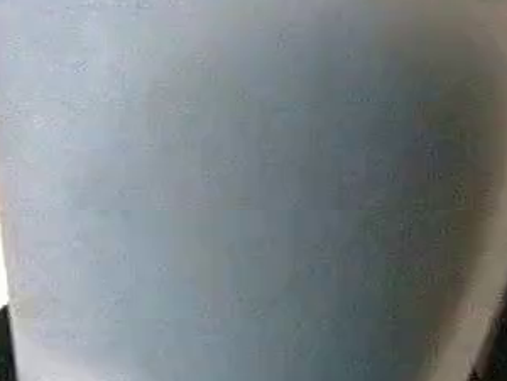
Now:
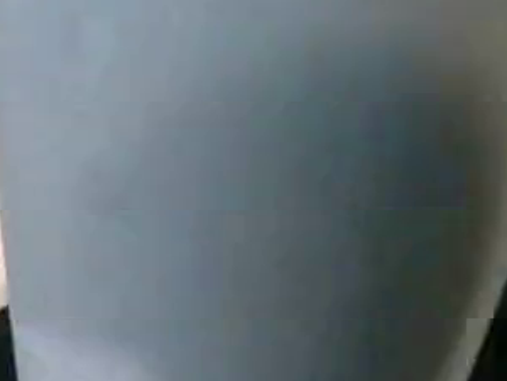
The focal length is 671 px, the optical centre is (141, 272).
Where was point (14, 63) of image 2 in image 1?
moved
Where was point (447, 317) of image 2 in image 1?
on the gripper
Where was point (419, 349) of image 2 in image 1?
on the gripper
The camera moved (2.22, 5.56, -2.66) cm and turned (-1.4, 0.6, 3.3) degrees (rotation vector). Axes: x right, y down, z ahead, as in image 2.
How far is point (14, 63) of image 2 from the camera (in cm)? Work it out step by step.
In image 1: it moved, so can't triangulate
Estimated depth ≈ 4.7 cm
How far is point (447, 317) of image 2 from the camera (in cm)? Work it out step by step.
In image 1: it moves with the camera, so can't triangulate
Estimated depth ≈ 5.2 cm
